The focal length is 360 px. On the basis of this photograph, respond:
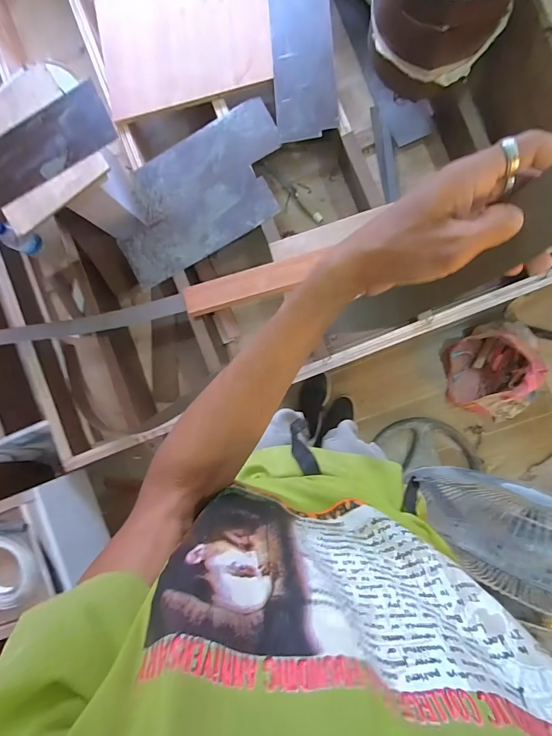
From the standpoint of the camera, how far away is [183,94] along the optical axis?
1.058m

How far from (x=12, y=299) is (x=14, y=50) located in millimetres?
945

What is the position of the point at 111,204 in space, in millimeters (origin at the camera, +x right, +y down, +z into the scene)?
(-496, -494, 1081)

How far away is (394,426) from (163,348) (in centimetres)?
88.8

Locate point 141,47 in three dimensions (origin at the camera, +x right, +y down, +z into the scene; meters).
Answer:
(-0.406, -0.969, 1.080)

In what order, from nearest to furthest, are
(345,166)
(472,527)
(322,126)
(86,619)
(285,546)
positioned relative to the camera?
(86,619)
(285,546)
(472,527)
(322,126)
(345,166)

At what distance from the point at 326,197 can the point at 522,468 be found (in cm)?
114.7

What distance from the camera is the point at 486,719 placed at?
170 mm

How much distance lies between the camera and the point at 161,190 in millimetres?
1082

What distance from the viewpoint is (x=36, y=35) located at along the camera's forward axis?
1343 millimetres

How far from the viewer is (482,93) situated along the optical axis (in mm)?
994

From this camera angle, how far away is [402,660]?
0.198 m

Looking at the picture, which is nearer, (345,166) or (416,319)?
(416,319)

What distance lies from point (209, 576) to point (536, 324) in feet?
5.375

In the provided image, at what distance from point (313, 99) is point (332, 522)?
3.652 ft

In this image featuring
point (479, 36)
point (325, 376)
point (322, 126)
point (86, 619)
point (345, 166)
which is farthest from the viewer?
point (325, 376)

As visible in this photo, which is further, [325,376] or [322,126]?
[325,376]

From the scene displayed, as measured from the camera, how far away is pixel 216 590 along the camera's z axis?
20.1 cm

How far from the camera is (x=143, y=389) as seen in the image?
1232mm

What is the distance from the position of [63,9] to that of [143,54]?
543mm

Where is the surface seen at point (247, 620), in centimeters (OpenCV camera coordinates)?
(-1.5, 13.5, 19.2)

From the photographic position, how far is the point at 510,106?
3.100ft
